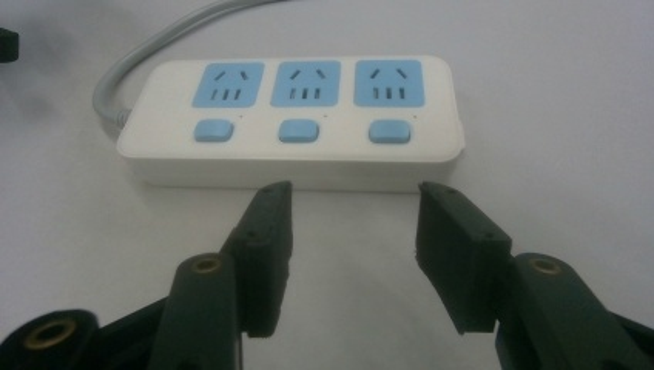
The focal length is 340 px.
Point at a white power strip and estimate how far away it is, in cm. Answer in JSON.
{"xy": [332, 124], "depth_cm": 15.8}
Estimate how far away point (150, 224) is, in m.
0.172
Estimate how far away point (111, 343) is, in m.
0.061
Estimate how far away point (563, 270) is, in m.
0.067
